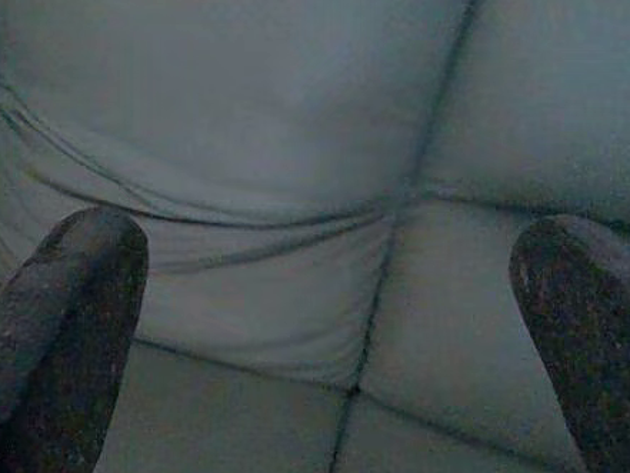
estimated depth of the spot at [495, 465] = 58 centimetres.
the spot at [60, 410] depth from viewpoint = 7 centimetres.
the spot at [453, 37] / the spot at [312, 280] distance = 27 centimetres.
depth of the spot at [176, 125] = 55 centimetres.
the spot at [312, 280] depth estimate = 59 centimetres.
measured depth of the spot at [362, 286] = 61 centimetres.
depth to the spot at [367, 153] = 57 centimetres.
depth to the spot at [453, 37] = 55 centimetres.
